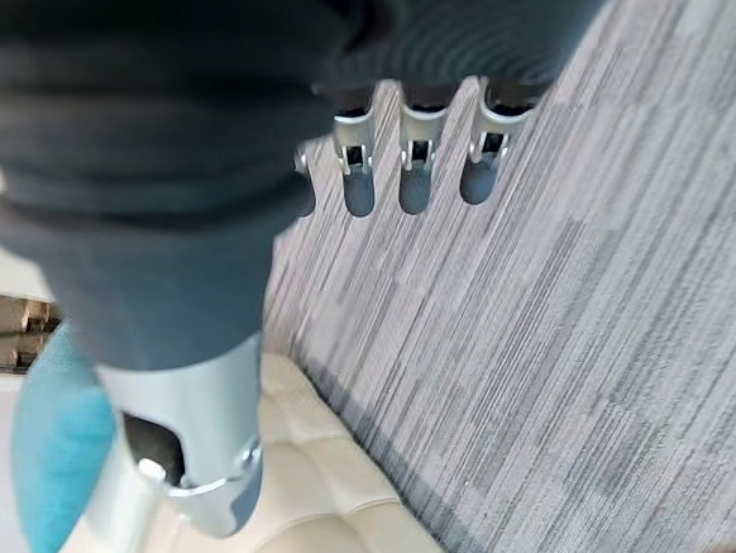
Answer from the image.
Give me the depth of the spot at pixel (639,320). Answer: Its depth is about 56.3 cm.
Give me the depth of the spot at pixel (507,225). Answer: Its depth is about 72.1 cm.
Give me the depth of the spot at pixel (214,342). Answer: Its depth is about 6.2 cm.
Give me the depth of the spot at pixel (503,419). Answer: Its depth is about 65.7 cm.
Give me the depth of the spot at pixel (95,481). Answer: Its depth is about 73.8 cm.
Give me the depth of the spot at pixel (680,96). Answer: Its depth is about 58.0 cm.
